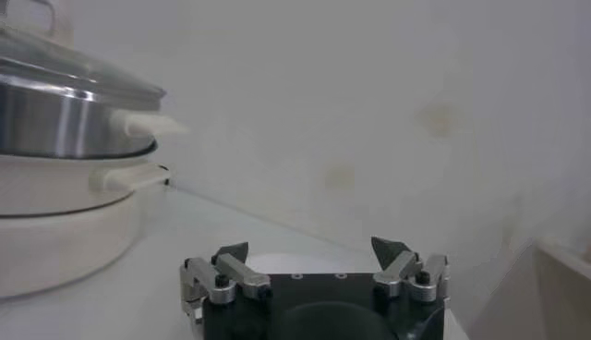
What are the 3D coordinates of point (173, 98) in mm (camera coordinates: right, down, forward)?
(-270, -161, 655)

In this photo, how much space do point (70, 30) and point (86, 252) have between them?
0.574 meters

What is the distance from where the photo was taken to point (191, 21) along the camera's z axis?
0.622 metres

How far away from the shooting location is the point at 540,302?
0.615 metres

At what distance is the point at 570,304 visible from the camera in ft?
1.842

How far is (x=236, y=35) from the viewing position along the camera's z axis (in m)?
0.608

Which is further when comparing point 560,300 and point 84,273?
point 560,300

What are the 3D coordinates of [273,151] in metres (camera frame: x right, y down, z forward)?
(-0.053, -0.045, 0.647)

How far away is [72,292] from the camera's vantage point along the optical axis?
32.4 cm

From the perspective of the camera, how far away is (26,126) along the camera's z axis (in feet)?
0.804

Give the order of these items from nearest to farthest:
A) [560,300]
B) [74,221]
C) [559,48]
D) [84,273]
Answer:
[74,221] < [84,273] < [559,48] < [560,300]

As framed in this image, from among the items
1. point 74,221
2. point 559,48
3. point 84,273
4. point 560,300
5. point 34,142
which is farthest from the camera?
point 560,300

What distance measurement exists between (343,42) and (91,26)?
1.766 feet

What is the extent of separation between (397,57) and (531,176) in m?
0.337

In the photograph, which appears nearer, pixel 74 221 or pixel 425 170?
pixel 74 221

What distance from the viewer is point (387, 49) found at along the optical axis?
1.853 ft

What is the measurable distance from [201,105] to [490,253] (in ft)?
2.201

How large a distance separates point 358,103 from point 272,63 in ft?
0.615

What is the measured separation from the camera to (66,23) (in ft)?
2.150

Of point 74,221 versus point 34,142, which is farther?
point 74,221

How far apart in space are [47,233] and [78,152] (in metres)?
0.085

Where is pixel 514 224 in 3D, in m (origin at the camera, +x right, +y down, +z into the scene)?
(0.423, 0.099, 0.595)

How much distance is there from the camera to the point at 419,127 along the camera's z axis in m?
0.588
